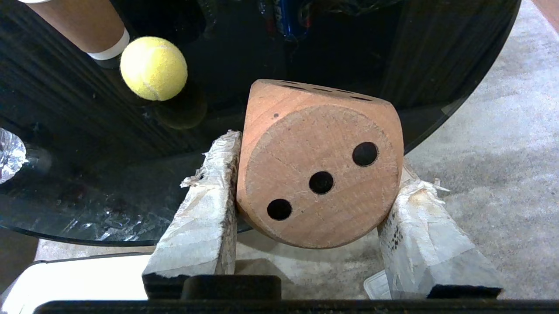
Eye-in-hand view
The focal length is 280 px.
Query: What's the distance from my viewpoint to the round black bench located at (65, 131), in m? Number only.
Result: 0.321
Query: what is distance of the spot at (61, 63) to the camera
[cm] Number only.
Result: 36.6
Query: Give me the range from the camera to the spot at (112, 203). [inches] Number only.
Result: 11.1
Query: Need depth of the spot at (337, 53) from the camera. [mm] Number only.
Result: 323
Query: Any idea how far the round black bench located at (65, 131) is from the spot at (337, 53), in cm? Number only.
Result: 32.5
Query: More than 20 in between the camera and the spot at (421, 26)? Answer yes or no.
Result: No.
